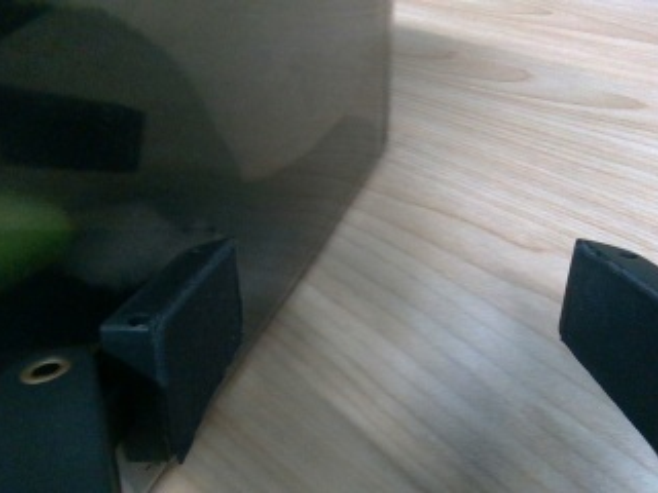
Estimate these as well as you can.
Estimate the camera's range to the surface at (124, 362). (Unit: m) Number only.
0.066

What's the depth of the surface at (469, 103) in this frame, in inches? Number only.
7.9

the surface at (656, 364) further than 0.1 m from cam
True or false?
false

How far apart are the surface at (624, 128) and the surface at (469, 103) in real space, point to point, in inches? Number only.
2.5

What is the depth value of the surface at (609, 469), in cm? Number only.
10.3

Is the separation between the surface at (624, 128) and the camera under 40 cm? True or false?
true

